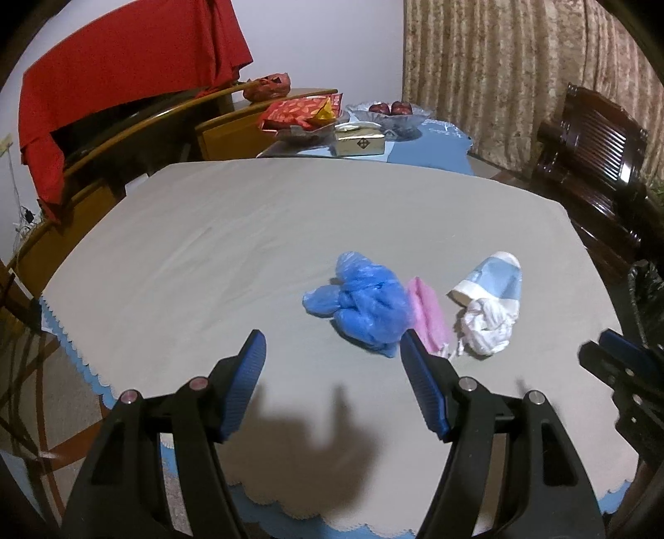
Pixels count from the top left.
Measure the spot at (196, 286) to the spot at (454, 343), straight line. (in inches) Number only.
13.2
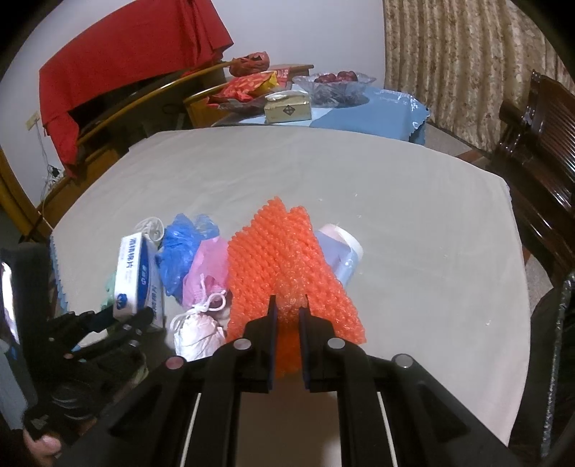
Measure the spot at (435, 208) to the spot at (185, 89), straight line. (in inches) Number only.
53.3
